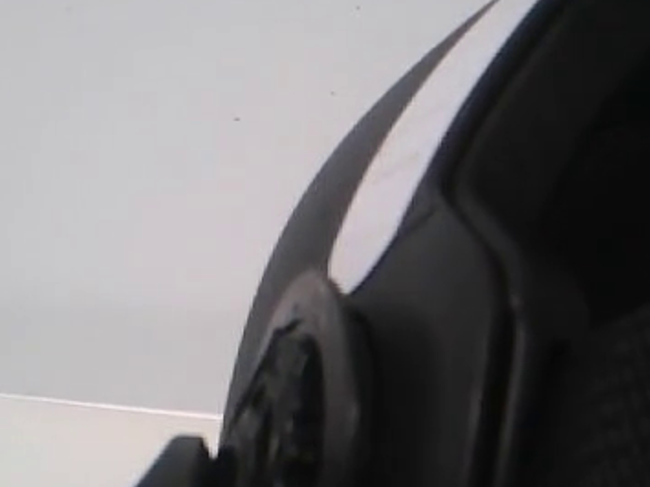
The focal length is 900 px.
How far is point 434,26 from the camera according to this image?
1.803 ft

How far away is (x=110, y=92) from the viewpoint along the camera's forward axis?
653 millimetres

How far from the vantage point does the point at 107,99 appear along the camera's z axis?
658 mm

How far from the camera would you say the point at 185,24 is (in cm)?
59.6

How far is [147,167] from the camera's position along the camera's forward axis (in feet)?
2.277

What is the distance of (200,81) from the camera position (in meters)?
0.627

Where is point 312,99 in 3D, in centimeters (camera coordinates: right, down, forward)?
(-0.9, -9.7, 61.1)

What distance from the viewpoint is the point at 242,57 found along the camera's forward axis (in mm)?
604

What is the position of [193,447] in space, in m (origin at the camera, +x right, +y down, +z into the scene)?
(-0.016, 0.025, 0.110)

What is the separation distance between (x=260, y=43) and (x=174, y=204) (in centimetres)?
17.5

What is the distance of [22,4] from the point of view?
0.618 metres

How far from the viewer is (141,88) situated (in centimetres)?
64.4

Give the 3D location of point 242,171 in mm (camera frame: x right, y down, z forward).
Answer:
(-61, -54, 672)

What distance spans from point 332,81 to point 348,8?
55 millimetres
